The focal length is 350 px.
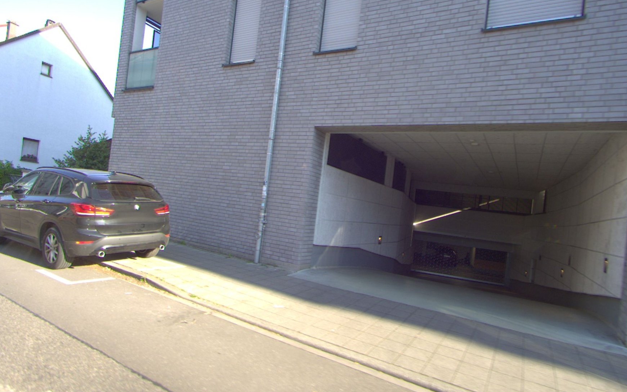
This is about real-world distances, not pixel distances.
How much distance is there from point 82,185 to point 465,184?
16024 millimetres

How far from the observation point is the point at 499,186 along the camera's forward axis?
16.4 meters

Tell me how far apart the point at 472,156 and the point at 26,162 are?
26726 mm

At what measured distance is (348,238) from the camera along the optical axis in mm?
9400

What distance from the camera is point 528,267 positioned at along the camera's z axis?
16625 mm

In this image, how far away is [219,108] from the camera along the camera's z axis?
9.07 metres

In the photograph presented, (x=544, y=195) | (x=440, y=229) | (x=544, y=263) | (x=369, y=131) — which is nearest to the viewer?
(x=369, y=131)

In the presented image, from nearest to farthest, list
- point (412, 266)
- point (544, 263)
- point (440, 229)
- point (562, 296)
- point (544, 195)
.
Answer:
point (562, 296) < point (544, 263) < point (544, 195) < point (440, 229) < point (412, 266)

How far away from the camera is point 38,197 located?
20.4 feet

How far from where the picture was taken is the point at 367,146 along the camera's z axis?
10.7 m

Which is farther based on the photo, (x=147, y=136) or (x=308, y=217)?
(x=147, y=136)

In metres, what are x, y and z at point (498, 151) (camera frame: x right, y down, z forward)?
(4.92, -1.15, 9.32)

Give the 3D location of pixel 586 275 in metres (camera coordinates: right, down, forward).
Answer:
(6.36, 1.77, 8.03)

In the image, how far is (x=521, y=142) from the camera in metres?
8.15

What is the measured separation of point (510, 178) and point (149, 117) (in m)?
12.9

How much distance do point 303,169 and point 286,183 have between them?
0.51 meters

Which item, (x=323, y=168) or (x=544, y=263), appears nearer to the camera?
(x=323, y=168)

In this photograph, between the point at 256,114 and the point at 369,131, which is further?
the point at 256,114

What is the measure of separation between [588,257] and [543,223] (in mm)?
8045

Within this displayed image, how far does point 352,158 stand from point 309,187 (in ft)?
7.39

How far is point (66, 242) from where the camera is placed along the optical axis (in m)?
5.51

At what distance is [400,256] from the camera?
48.5ft

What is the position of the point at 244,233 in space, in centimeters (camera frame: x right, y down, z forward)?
(-161, 85, 827)
